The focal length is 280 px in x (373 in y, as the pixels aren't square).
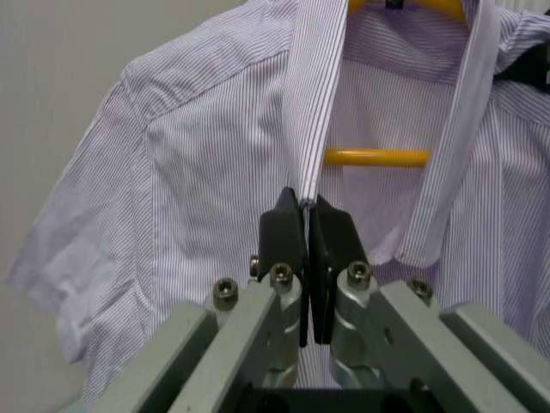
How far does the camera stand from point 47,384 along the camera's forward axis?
1.557ft

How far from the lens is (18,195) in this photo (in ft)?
1.360

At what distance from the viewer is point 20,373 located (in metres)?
0.446

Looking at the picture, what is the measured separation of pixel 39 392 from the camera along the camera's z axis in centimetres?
46.8

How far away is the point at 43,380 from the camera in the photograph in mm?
470
